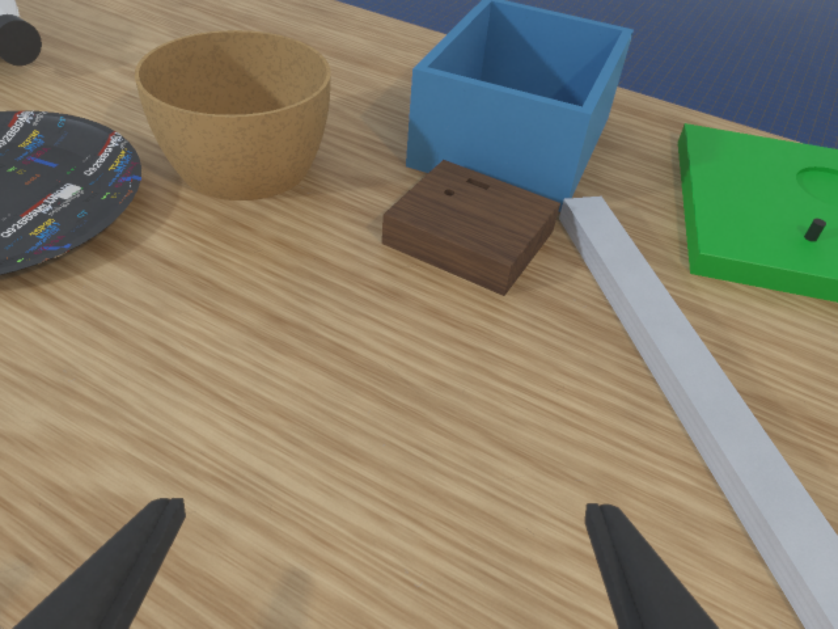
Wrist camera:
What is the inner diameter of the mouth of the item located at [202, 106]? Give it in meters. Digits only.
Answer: 0.102
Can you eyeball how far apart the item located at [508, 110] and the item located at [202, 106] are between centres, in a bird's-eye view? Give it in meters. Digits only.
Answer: 0.180
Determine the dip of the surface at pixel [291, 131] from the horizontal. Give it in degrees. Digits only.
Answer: 85
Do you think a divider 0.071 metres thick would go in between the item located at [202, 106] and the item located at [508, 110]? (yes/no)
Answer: No
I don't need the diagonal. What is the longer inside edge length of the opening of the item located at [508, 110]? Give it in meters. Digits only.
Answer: 0.120
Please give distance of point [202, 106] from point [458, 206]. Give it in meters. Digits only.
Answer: 0.184
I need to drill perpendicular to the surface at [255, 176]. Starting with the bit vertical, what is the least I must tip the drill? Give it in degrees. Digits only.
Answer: 73
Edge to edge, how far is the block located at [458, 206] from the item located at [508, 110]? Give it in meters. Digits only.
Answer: 0.011
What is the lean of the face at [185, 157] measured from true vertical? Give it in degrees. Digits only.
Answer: 13
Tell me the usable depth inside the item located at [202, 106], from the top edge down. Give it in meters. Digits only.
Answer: 0.054
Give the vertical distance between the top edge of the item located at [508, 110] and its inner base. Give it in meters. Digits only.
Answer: 0.059
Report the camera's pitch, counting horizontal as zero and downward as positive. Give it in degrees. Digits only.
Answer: 44
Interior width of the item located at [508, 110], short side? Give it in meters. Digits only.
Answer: 0.092
